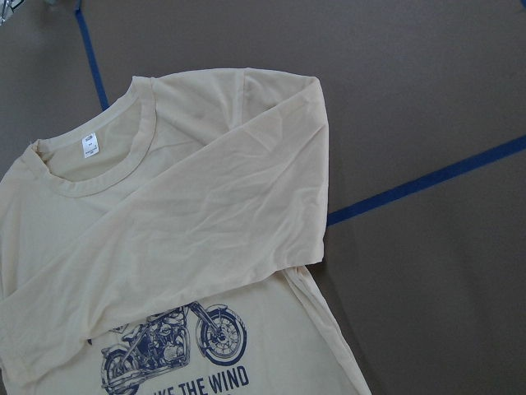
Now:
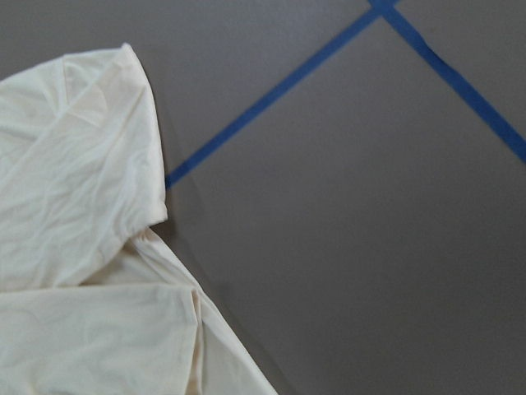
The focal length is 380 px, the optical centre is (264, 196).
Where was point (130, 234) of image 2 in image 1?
[289, 265]
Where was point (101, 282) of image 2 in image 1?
[242, 293]
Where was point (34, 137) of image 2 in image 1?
[203, 141]
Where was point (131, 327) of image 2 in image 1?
[268, 344]
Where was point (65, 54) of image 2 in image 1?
[244, 65]
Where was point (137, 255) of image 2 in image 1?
[285, 281]
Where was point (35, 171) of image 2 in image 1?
[199, 174]
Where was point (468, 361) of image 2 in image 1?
out of view
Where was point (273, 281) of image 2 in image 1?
[414, 346]
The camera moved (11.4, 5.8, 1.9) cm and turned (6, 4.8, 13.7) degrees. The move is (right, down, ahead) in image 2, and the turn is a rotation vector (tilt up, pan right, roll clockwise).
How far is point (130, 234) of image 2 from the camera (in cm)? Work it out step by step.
In image 1: (289, 265)
Lens distortion: small
Without the rotation = (289, 265) rotated by (-6, -4.8, -13.7) degrees = (278, 302)
Parallax in x = 278 - 130 = 148 px
Pixels from centre = 278 - 264 = 14 px
Depth = (focal length · move right - pixels from centre · move ahead) / parallax = (380 · 11.4 - 14 · 1.9) / 148 = (4332 - 26.6) / 148 = 4305.4 / 148 = 29.1 cm
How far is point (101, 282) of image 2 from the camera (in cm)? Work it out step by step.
In image 1: (242, 293)
Lens distortion: small
Without the rotation = (242, 293) rotated by (-6, -4.8, -13.7) degrees = (238, 344)
Parallax in x = 238 - 101 = 137 px
Pixels from centre = 238 - 264 = -26 px
Depth = (focal length · move right - pixels from centre · move ahead) / parallax = (380 · 11.4 - (-26) · 1.9) / 137 = (4332 - (-49.4)) / 137 = 4381.4 / 137 = 32.0 cm
